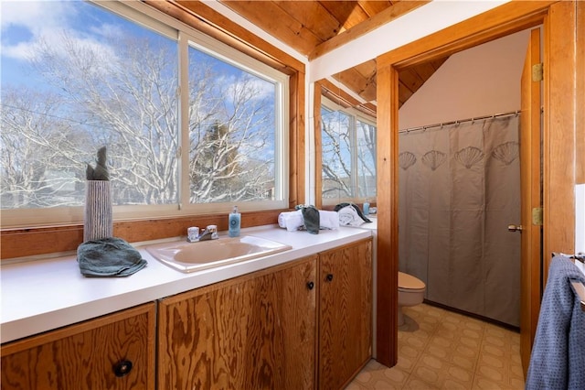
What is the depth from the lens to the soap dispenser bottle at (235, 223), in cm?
143.2
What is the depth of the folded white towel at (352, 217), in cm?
182.0
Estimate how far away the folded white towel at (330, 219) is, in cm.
164.3
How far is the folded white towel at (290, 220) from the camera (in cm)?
163.3
